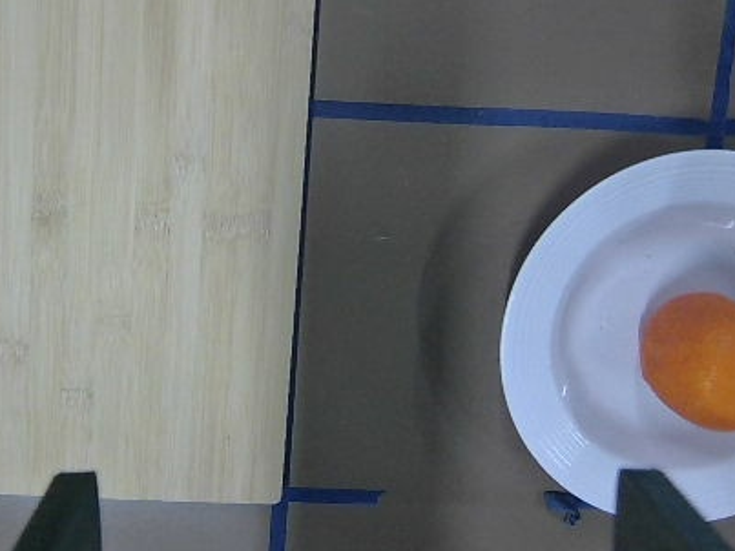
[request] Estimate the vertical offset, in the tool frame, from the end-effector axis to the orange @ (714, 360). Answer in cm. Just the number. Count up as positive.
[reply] -6.3
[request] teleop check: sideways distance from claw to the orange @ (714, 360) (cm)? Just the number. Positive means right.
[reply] 21.0
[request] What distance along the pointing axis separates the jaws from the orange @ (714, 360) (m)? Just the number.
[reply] 0.277
